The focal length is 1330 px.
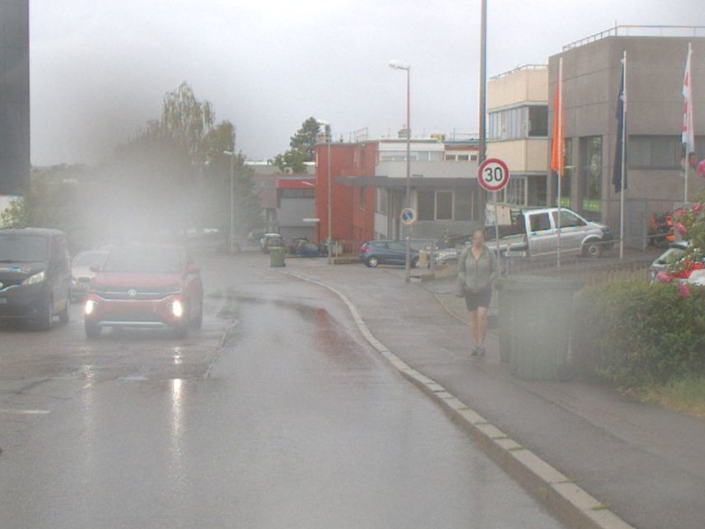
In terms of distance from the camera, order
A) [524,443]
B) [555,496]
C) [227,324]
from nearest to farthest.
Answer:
[555,496] → [524,443] → [227,324]

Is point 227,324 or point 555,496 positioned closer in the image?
point 555,496

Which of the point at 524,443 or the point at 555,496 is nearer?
the point at 555,496

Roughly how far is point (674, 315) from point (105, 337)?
1134cm

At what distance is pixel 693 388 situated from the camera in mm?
12190

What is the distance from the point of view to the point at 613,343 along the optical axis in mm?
14070

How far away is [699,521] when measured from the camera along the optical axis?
7005mm

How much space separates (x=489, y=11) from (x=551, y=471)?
683 inches

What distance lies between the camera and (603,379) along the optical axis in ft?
48.1

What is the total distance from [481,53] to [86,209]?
33.1 meters

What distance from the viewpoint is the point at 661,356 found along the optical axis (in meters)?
13.5

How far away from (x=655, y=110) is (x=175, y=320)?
106ft

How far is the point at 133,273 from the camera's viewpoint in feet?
75.5

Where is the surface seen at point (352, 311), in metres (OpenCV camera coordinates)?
(-0.01, 1.02, 30.87)

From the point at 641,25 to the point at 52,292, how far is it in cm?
3295

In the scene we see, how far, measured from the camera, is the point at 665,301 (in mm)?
13503

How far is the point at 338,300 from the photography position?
3660 centimetres

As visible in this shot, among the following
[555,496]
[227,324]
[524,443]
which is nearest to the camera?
[555,496]

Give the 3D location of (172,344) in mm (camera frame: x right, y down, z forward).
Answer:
(-2761, 1173, 20328)

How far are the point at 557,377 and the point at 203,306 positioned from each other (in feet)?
36.3

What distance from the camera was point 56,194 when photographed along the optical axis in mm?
46015

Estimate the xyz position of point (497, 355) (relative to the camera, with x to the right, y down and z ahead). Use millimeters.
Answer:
(1951, 1167, 18090)
